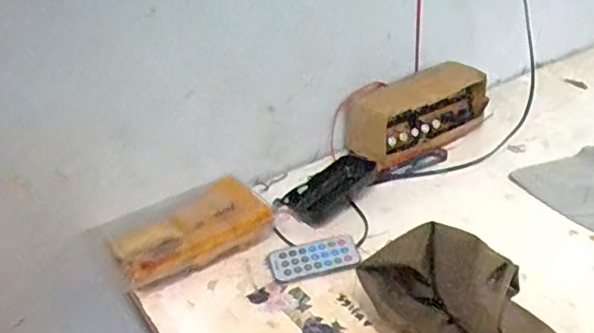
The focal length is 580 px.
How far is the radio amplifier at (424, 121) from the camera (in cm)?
72.6
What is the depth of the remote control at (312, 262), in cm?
55.5
